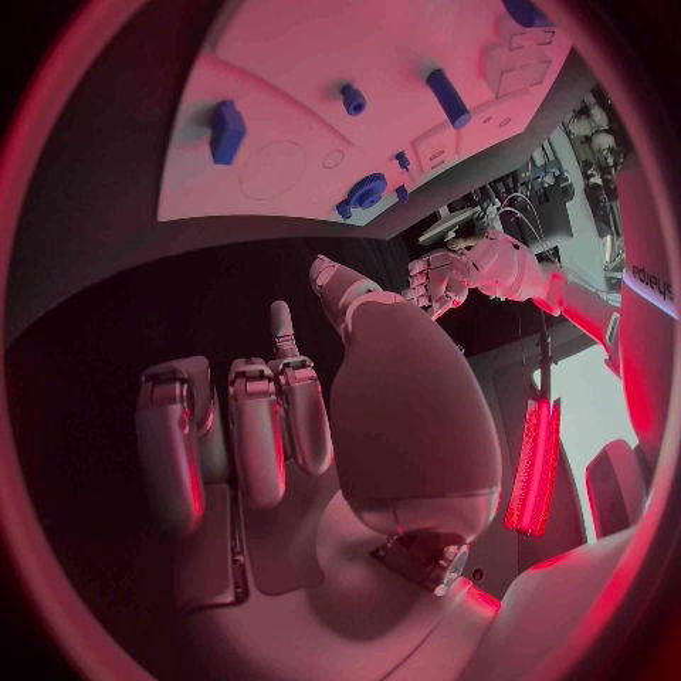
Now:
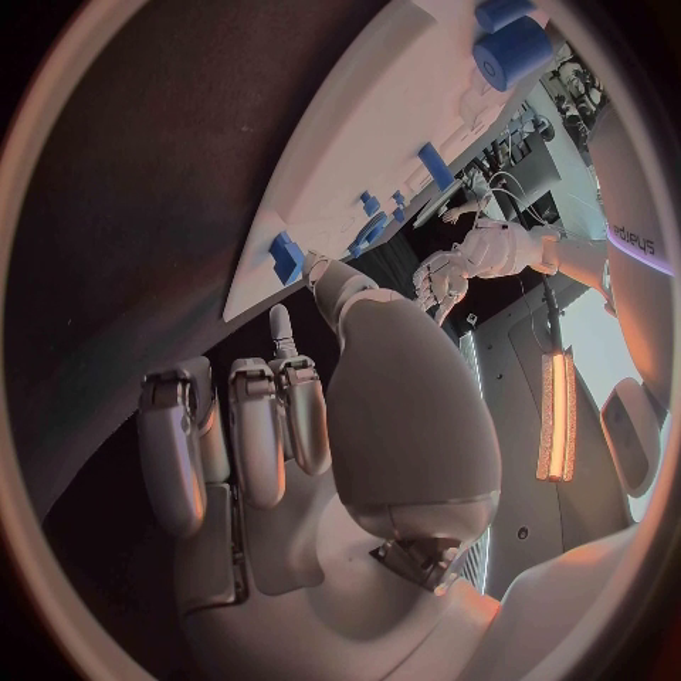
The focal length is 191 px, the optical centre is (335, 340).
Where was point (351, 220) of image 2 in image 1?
[338, 154]
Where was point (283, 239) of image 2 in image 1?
[232, 107]
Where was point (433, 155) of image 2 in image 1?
[447, 84]
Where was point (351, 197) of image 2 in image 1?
[330, 83]
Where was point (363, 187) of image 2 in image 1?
[349, 79]
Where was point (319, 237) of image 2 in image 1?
[294, 152]
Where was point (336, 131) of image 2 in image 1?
out of view
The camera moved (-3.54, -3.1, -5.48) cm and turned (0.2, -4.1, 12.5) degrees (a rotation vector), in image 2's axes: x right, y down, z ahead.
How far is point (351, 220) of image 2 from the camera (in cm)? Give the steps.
Match in image 1: (338, 154)
Lens distortion: too large to triangulate
Estimated depth ≈ 21.2 cm
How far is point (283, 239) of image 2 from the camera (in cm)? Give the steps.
Match in image 1: (232, 107)
Lens distortion: too large to triangulate
Estimated depth ≈ 12.6 cm
